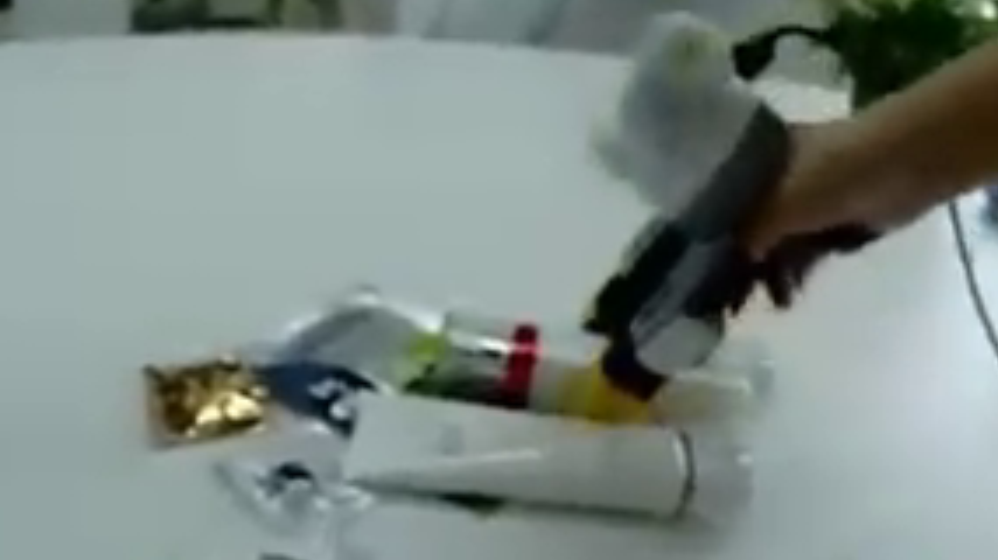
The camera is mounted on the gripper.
To grab the potted plant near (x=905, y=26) from the side while staying clear of the white tube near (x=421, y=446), approach from its right or left side, camera's view?
=> right
To find the white tube in the image after spotting the potted plant, should I look left or right?
=> left
Dragging both straight at the camera, does the potted plant reach it after the white tube?
=> yes
In a camera frame with z pointing forward, is the z-offset from the white tube to the potted plant positive or negative?
=> positive
